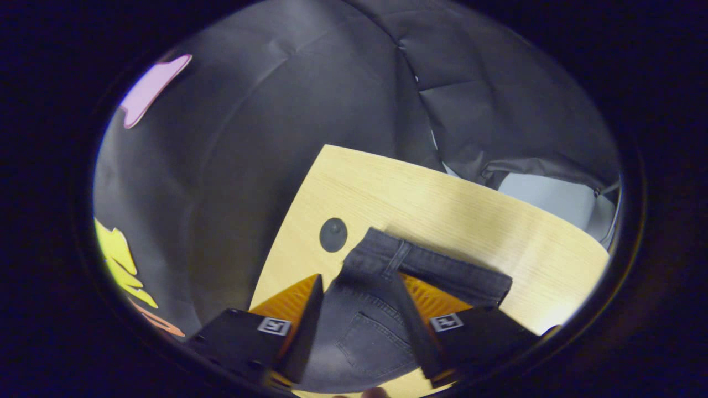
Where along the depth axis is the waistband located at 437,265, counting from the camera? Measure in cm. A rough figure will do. 14 centimetres
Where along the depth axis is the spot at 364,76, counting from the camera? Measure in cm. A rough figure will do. 31 centimetres
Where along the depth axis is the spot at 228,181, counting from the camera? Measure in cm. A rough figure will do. 26 centimetres
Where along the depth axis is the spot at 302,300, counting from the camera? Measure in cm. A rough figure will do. 9 centimetres
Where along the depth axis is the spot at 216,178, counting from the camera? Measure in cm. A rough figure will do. 24 centimetres
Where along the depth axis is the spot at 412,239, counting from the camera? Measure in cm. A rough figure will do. 19 centimetres
